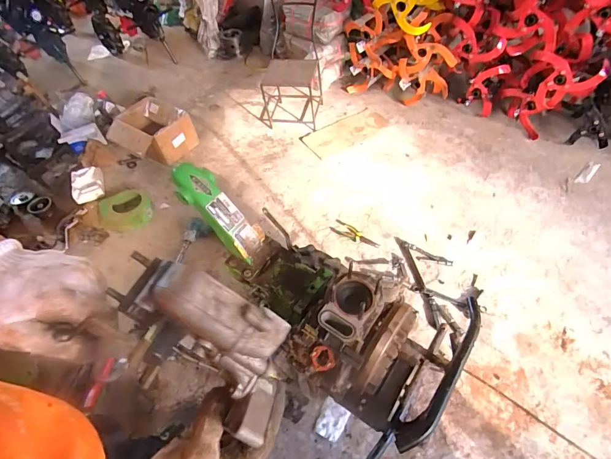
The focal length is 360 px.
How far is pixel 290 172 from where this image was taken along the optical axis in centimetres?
197.1

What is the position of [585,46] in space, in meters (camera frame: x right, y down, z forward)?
(1.350, -0.880, 1.750)

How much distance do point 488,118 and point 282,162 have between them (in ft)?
4.093

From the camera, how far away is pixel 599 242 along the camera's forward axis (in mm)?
1588

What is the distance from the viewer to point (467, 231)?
1.690 metres

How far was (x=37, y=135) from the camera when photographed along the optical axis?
2.294m

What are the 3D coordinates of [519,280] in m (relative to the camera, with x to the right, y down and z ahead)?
(0.903, 0.213, 1.529)

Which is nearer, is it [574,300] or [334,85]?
[574,300]

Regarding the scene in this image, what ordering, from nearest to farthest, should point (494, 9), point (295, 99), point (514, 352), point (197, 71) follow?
point (514, 352) → point (494, 9) → point (295, 99) → point (197, 71)

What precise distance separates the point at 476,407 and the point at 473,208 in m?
0.893

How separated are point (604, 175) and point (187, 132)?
2214mm

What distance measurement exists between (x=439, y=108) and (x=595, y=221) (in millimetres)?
1016

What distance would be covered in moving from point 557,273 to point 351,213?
0.920m

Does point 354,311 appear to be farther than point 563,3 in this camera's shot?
No

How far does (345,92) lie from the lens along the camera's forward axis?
232.5 centimetres

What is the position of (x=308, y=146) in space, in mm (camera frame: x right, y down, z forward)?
(16, -473, 2066)

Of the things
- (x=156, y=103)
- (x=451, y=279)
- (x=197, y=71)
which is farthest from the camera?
(x=197, y=71)

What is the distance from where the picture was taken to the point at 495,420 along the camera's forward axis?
126.0cm

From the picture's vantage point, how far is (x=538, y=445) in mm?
1207

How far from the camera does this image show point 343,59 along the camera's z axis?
2222 millimetres

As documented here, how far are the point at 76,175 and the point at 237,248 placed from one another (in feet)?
5.217

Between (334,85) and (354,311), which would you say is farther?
(334,85)

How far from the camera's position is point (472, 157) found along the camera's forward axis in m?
1.956
